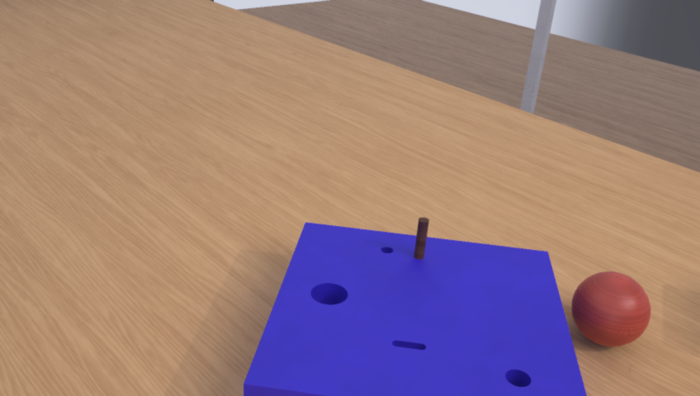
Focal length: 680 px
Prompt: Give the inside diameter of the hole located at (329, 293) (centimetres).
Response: 3

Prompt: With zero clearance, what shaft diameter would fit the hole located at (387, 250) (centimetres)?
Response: 1

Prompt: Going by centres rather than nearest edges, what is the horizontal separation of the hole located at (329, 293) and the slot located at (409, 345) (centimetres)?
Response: 7

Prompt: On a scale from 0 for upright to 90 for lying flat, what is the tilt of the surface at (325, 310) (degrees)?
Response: 90

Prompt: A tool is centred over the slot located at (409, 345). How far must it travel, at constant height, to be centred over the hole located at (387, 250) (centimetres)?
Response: 12

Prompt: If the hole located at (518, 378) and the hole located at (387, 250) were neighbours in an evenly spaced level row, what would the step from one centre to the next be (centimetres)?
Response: 16

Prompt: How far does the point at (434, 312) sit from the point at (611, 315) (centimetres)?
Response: 13

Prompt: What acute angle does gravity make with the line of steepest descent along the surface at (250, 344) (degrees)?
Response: 90

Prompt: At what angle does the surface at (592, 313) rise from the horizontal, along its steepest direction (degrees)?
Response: 76

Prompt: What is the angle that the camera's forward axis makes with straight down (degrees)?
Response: 63

